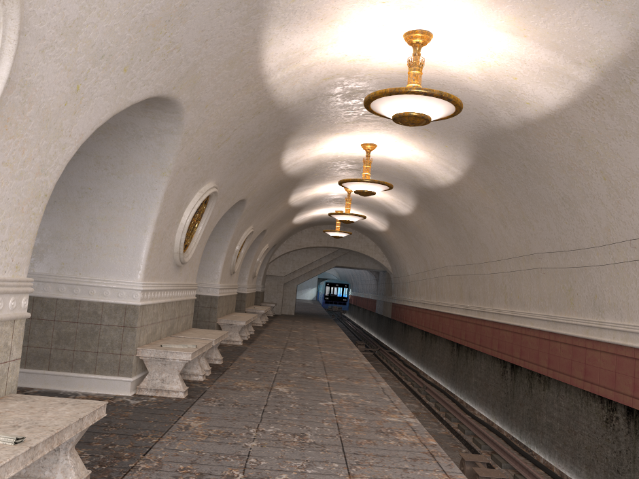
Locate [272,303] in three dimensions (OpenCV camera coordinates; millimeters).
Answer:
(-1982, 2719, 25671)

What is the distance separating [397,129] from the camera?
9781 mm

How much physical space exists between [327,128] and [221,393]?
4.57 meters

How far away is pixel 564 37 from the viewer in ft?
17.8

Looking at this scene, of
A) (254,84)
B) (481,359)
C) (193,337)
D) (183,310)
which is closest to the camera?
(254,84)

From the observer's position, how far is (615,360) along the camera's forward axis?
7.25 metres

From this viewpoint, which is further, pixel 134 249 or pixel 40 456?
pixel 134 249

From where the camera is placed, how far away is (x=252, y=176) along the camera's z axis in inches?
400

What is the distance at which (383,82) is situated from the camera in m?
7.67

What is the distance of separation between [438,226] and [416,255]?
4513 millimetres

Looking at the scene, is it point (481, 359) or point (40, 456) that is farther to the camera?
point (481, 359)

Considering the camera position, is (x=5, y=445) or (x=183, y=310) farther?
(x=183, y=310)

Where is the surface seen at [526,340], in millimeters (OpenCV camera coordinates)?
(3497, 1700, 10173)

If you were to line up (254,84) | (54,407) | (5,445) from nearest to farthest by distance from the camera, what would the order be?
(5,445) → (54,407) → (254,84)

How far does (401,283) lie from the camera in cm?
2353

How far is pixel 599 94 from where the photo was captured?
5.86 metres

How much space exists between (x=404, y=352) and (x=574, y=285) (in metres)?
14.6

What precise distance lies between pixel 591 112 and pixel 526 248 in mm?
4052

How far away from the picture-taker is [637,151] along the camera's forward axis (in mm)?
6000

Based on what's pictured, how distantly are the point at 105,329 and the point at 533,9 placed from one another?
5300 mm

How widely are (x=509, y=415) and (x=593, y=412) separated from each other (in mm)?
3201

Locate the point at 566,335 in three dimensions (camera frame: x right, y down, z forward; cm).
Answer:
(355, 138, 864)

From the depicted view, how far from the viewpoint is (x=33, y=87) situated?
3.29m
